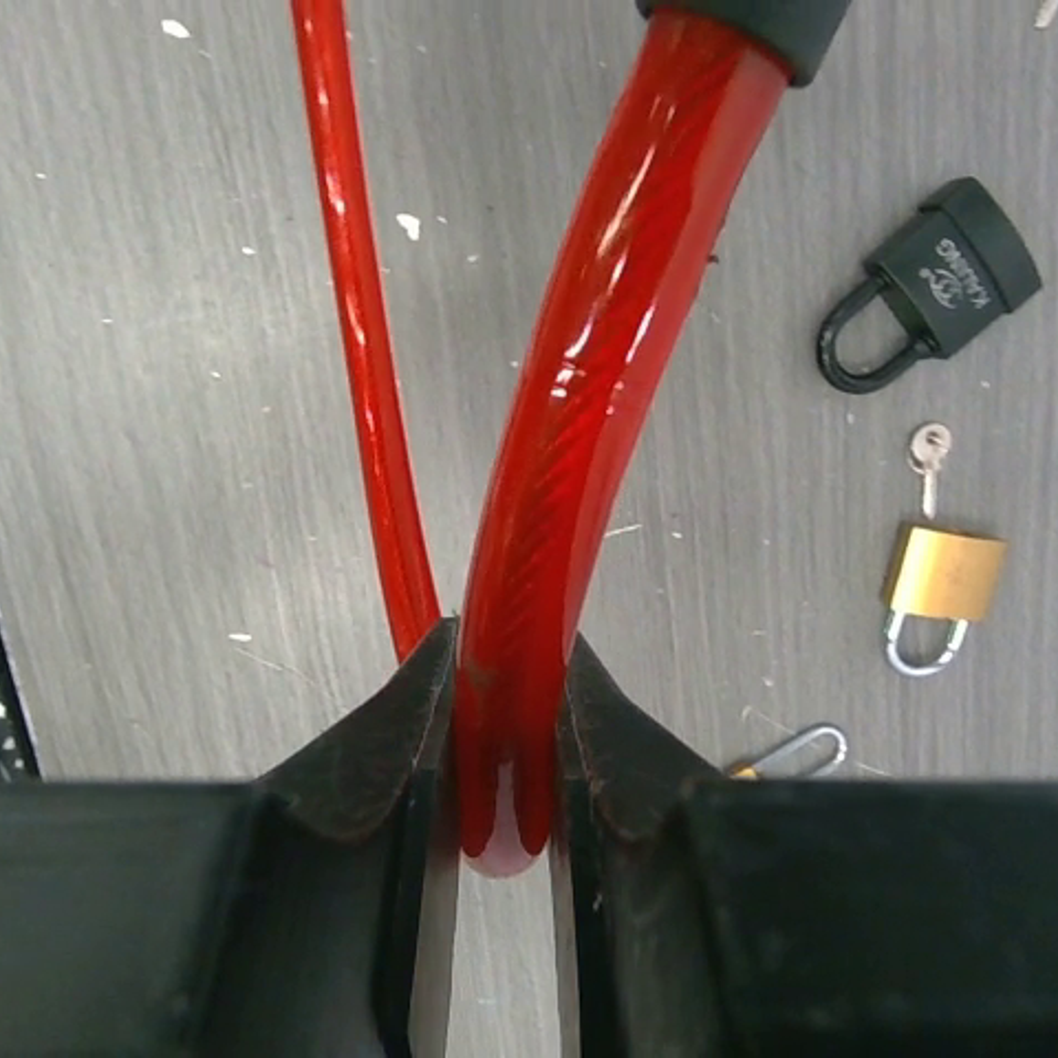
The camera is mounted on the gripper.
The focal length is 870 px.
> 0.07 m of clearance, enough for the small black padlock? Answer in JSON.
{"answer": true}
> How far does the camera sit from the small black padlock? (Unit: meters) Answer in JSON.
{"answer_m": 0.340}
> Guess how far the key @ x=931, y=446 is from the lens. (Unit: meters) Answer in JSON.
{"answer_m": 0.385}
